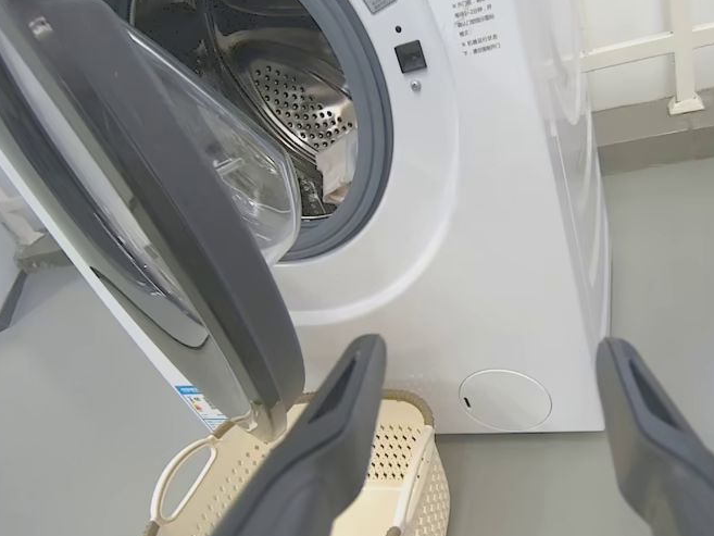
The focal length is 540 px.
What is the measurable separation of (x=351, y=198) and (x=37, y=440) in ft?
2.753

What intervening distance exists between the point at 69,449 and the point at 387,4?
0.902 m

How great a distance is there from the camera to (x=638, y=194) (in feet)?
3.000

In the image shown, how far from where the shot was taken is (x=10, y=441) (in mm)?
1075

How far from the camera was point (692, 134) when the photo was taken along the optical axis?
0.901m

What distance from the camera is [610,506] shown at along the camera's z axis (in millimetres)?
470

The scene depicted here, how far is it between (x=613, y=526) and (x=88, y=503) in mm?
722

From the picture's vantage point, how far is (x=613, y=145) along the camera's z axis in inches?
37.64

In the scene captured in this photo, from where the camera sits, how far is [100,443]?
3.130 ft

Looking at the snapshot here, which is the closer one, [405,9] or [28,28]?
[28,28]

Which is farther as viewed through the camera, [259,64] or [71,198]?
[259,64]

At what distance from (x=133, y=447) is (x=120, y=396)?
0.569 feet

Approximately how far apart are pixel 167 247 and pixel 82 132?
5.7cm

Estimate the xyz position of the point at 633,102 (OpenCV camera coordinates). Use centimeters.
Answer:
(57.3, -34.9, 102.6)

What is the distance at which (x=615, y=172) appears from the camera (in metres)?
0.979

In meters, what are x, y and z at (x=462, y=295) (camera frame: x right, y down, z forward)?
(0.098, 0.026, 0.492)

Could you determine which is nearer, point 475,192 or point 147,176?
point 147,176

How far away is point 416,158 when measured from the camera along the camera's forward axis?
456 mm

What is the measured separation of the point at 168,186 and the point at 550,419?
0.452 metres

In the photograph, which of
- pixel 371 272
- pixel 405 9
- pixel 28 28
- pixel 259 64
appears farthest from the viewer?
pixel 259 64

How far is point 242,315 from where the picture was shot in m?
0.275

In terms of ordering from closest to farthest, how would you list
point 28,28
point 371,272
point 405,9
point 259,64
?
point 28,28
point 405,9
point 371,272
point 259,64

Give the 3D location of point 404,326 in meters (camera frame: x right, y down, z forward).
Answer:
(0.049, 0.060, 0.543)
